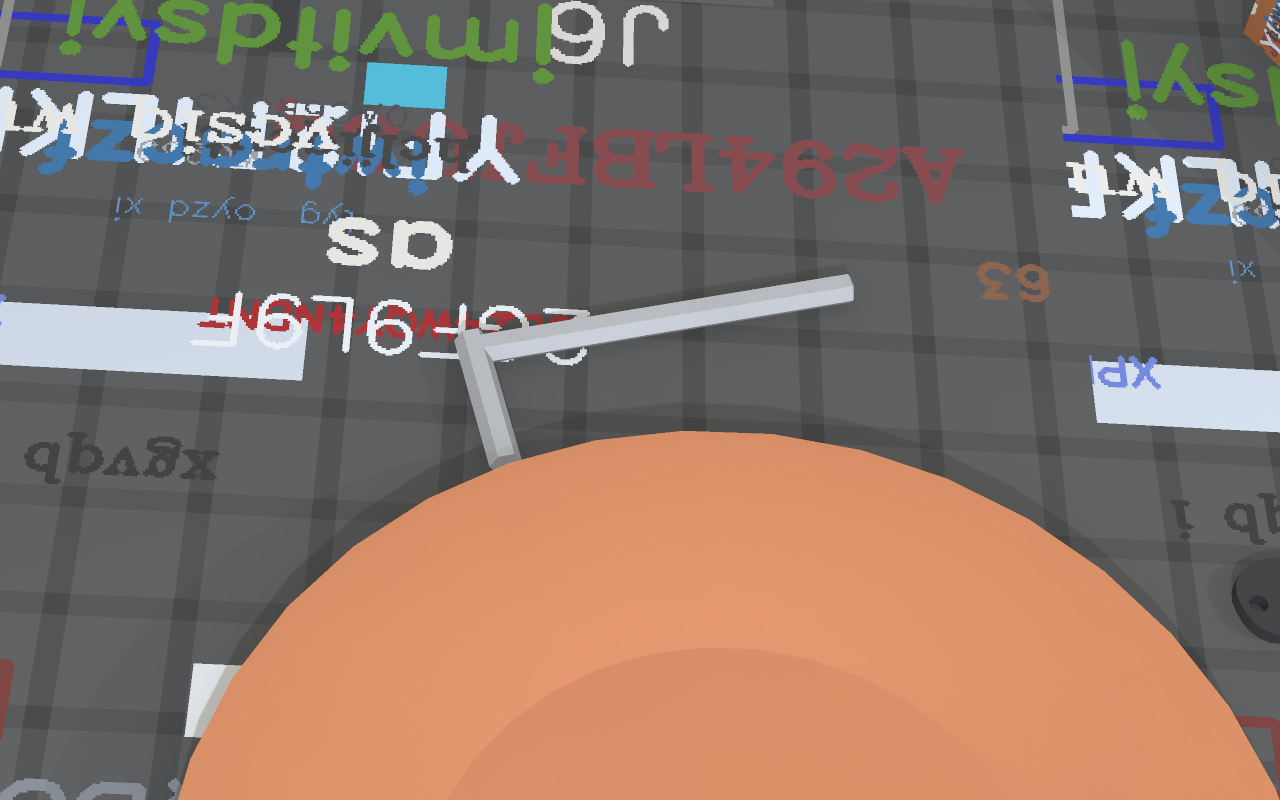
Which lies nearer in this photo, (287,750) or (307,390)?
(287,750)

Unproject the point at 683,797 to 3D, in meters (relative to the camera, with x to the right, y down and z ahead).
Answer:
(0.008, 0.076, 0.484)

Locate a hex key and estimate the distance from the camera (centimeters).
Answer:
(616, 329), 54.6 centimeters

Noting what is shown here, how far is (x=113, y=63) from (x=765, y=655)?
0.692ft

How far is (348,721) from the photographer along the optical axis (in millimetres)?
480

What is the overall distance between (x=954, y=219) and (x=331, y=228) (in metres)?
0.14

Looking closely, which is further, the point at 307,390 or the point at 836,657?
the point at 307,390

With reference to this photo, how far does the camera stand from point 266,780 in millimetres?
470

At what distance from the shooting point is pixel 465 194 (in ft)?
1.88

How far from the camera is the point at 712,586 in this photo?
0.51 metres

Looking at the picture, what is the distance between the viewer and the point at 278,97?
23.00 inches

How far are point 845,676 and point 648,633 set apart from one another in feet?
0.13

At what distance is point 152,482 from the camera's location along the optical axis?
52.0 centimetres

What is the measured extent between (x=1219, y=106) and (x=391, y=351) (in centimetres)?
20.9

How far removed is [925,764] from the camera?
19.38 inches

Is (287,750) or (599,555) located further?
(599,555)

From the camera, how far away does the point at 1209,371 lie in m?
0.56

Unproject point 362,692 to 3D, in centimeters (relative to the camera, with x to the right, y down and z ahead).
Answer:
(-5.3, 5.6, 48.3)
